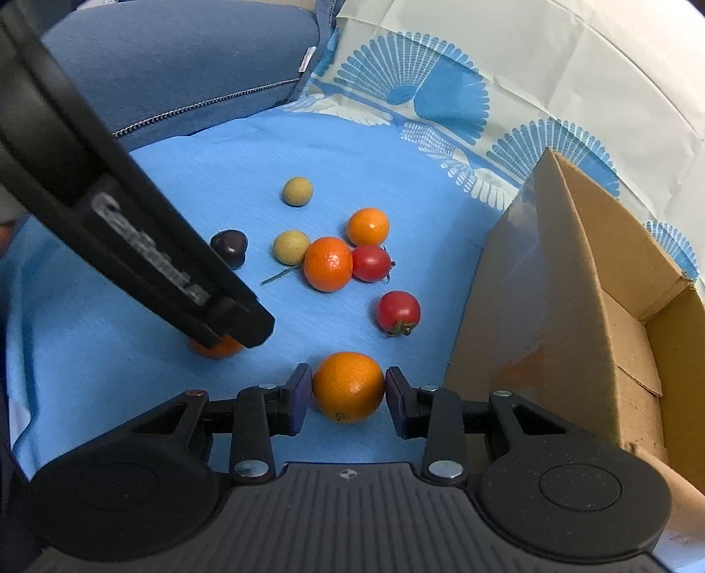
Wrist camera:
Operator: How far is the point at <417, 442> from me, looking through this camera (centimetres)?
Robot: 19 centimetres
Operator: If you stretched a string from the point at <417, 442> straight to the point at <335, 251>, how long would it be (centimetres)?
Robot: 14 centimetres
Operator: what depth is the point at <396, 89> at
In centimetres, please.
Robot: 49 centimetres
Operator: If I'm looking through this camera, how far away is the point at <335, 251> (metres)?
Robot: 0.22 metres
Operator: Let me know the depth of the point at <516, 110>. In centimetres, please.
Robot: 43 centimetres
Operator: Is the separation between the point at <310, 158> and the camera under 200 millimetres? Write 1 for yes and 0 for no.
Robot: 0
